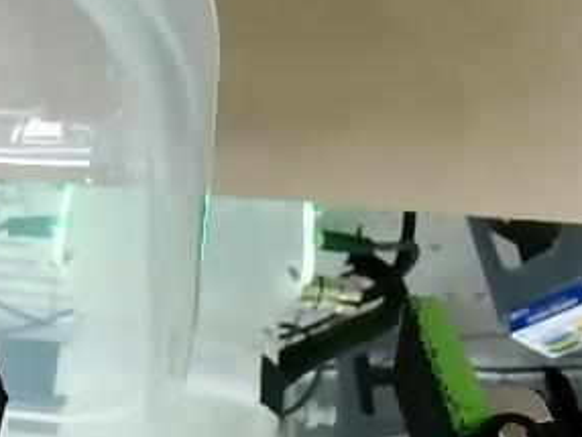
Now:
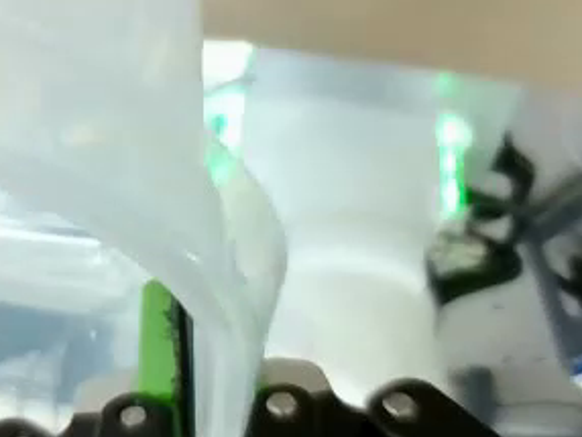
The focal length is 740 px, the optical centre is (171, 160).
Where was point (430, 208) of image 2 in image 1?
[274, 297]
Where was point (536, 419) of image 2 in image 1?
[483, 351]
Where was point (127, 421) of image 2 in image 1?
on the gripper
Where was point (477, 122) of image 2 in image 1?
hidden
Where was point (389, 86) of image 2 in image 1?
hidden
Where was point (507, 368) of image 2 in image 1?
[451, 304]
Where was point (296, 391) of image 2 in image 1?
on the gripper
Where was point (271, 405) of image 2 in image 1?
on the gripper
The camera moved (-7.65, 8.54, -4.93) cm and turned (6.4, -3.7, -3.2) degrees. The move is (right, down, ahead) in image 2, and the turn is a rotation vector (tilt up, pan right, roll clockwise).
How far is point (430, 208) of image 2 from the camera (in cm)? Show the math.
In image 1: (274, 297)
Lens distortion: too large to triangulate
Depth by eye ≈ 40.0 cm
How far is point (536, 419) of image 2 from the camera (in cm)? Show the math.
In image 1: (483, 351)
Lens distortion: too large to triangulate
Depth by eye ≈ 226.6 cm
